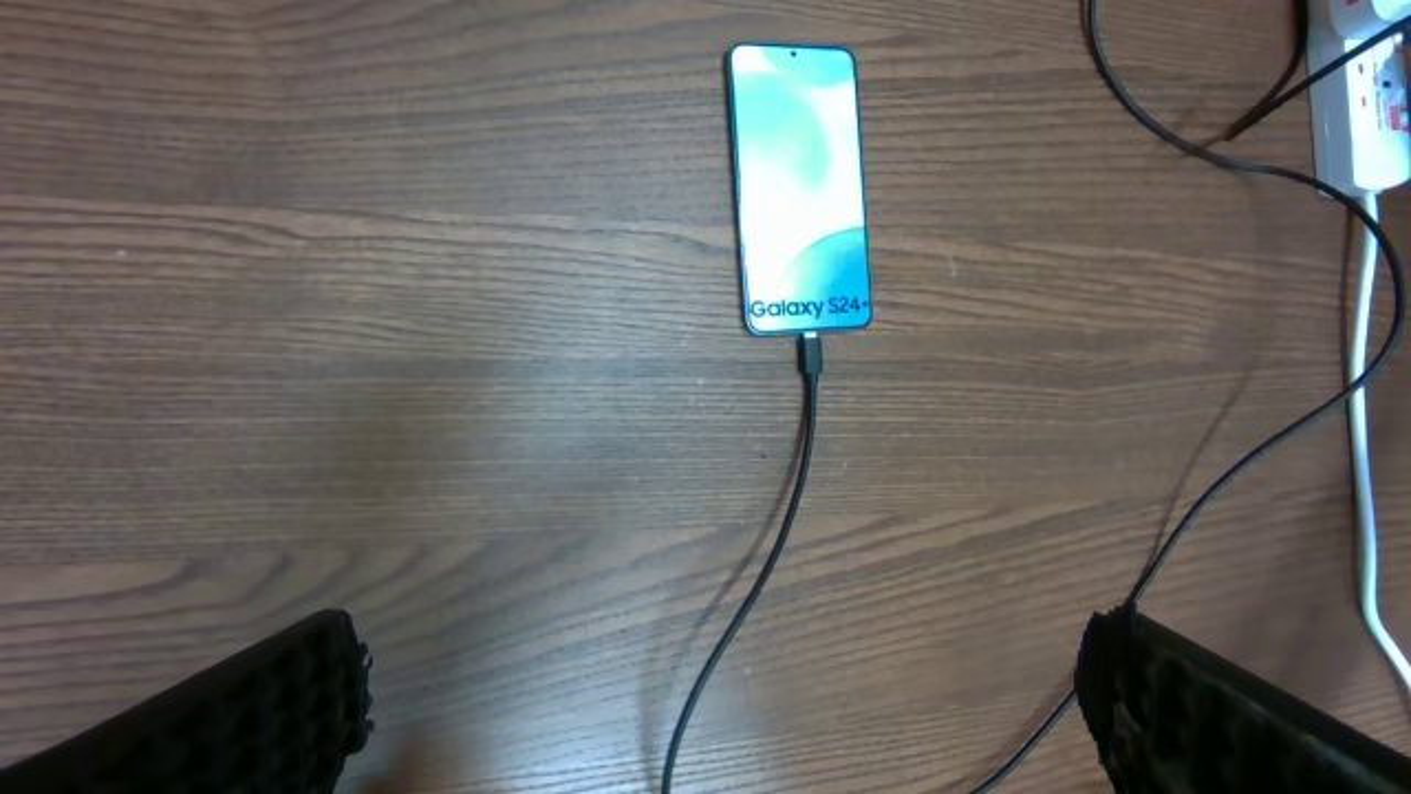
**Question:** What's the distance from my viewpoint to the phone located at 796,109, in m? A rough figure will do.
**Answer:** 0.39

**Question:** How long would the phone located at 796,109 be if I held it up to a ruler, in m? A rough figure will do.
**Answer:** 0.16

